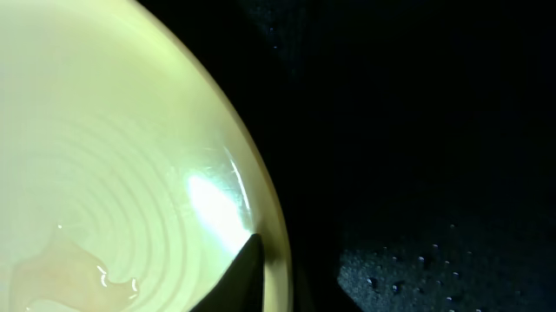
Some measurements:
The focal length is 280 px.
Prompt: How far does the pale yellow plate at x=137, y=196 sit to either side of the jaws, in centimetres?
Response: 4.8cm to the left

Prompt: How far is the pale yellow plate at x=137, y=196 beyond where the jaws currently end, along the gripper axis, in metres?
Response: about 0.011m

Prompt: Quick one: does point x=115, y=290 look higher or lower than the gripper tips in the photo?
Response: lower

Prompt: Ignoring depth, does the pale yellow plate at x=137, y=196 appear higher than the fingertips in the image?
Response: yes

